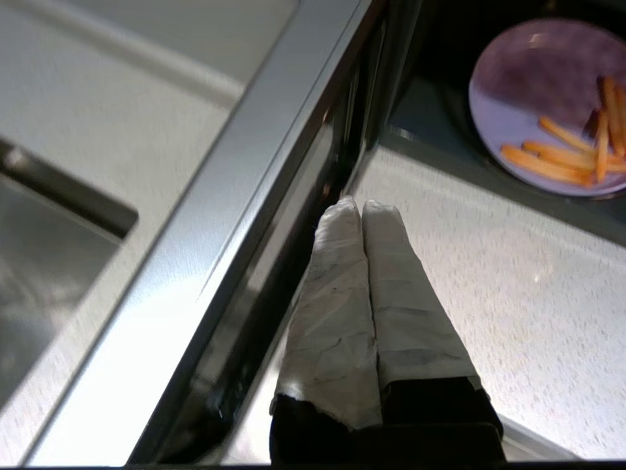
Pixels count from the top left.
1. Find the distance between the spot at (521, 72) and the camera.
41.8 cm
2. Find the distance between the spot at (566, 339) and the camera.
41.4 cm
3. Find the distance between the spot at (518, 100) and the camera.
41.5 cm
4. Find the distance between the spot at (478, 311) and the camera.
41.9 cm
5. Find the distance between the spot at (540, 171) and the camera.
38.7 cm
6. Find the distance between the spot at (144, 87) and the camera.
48.8 cm
